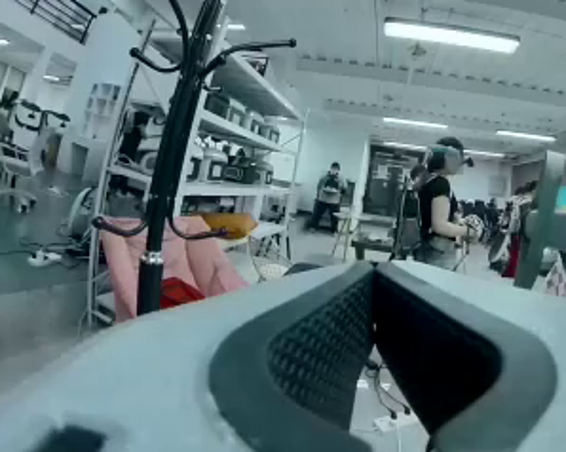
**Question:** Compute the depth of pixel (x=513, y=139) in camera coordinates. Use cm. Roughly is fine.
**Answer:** Close to 361 centimeters.

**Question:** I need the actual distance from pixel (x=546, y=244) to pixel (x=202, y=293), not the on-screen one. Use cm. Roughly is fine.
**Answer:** Around 164 centimeters, point to point.

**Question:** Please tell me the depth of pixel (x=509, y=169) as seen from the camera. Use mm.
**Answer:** It's about 3852 millimeters away.

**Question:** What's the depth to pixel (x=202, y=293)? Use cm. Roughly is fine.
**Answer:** Approximately 164 centimeters.

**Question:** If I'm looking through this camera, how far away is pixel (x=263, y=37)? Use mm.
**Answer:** It's 3123 millimeters away.

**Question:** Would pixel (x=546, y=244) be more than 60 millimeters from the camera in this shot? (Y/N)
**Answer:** Y.

